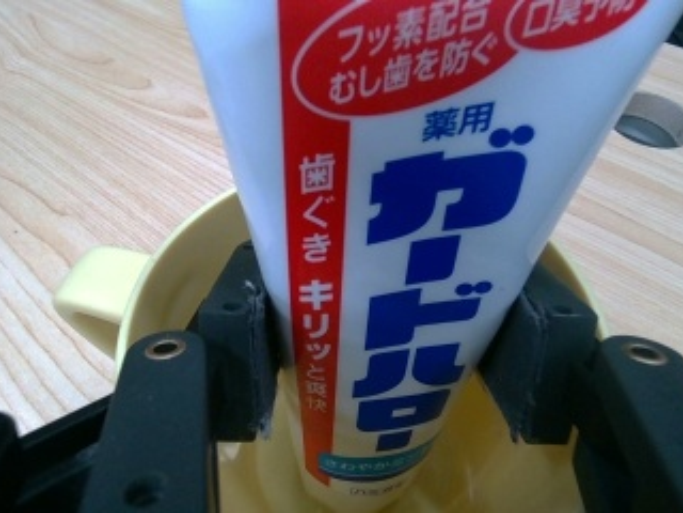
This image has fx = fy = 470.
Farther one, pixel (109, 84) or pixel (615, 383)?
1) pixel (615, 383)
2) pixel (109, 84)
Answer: 2
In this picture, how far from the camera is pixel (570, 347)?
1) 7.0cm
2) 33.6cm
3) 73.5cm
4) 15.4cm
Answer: 1
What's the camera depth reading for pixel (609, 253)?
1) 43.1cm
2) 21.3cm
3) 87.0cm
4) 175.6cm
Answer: 2
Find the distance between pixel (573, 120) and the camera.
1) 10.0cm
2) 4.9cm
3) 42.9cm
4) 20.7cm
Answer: 2
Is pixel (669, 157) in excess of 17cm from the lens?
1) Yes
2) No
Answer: 1
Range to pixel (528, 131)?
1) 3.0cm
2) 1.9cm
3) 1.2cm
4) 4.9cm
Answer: 4
